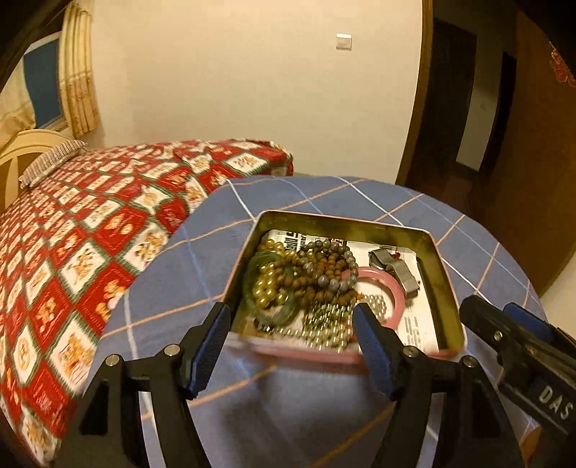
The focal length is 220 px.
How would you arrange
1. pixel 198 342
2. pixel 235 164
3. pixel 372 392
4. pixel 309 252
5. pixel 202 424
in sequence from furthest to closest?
pixel 235 164 > pixel 309 252 > pixel 372 392 > pixel 202 424 > pixel 198 342

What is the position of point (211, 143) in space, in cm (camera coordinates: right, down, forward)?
(-23.7, -31.2, 58.2)

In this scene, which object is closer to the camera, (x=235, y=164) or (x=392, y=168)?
(x=235, y=164)

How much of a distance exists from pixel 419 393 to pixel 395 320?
0.14m

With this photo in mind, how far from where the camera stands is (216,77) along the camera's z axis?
1.13 m

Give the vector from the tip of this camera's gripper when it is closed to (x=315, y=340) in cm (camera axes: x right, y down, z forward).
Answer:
(2.1, 4.3, 4.4)

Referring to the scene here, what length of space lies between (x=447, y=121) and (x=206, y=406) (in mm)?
3200

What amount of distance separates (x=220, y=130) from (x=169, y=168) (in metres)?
1.24

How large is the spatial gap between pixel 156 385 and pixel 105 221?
375 mm

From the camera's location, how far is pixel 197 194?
13.73 inches

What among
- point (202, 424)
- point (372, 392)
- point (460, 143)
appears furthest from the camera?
point (460, 143)

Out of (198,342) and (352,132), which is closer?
(198,342)

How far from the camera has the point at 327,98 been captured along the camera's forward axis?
1083mm

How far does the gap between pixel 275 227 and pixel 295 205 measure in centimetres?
7.8

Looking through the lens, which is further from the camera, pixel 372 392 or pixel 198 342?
pixel 372 392

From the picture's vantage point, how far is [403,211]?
32.4 centimetres

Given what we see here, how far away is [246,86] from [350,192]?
1305 millimetres

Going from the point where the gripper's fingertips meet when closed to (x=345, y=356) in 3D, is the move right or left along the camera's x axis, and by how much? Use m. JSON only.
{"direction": "right", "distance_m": 0.037}

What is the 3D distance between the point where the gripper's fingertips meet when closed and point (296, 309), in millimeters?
75

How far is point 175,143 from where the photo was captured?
0.65 m

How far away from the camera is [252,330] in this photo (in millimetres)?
185

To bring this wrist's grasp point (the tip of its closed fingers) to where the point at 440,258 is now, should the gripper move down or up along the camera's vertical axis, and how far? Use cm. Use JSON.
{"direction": "up", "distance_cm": 2.4}

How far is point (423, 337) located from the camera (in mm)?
173

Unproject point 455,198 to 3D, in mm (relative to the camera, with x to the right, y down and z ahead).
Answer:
(1751, -529, 1826)

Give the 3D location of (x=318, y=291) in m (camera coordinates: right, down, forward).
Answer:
(0.024, 0.036, 0.183)

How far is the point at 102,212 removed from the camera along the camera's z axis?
0.30 meters

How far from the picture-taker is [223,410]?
0.430ft
